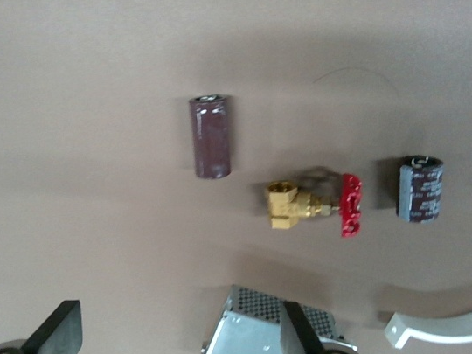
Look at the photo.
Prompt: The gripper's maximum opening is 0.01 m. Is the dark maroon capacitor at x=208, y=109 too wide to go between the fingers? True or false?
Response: true

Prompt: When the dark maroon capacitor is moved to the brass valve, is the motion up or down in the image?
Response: down

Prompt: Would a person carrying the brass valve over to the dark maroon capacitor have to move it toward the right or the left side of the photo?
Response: left

